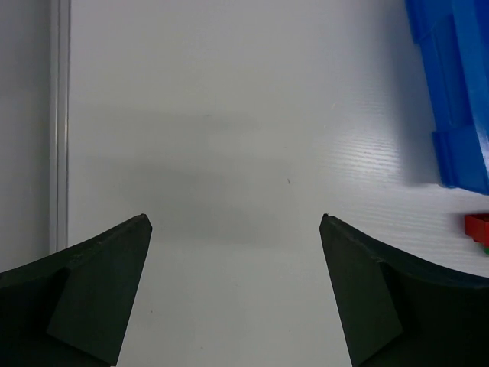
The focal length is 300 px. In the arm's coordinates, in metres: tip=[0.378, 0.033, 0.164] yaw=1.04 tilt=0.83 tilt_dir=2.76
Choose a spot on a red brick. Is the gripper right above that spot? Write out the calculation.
Red brick: at (477, 228)
Going straight down, the gripper lands at: (264, 194)
Gap right in the image ≈ 0.189 m
Gap up in the image ≈ -0.028 m
Image right, in the arm's axes = (cos(yaw), sin(yaw)) = (cos(1.04), sin(1.04)) = (0.506, 0.862)
Image up, in the arm's axes = (-sin(yaw), cos(yaw)) = (-0.862, 0.506)
Move = gap right × image right + gap up × image up = 0.189 × (0.506, 0.862) + (-0.028) × (-0.862, 0.506) = (0.120, 0.149) m
Target = tip + move = (0.378, 0.033) + (0.120, 0.149) = (0.498, 0.182) m
Length of the move = √(0.120² + 0.149²) = 0.191 m
Lined up (within 0.02 m)? 0.191 ≥ 0.02, so no
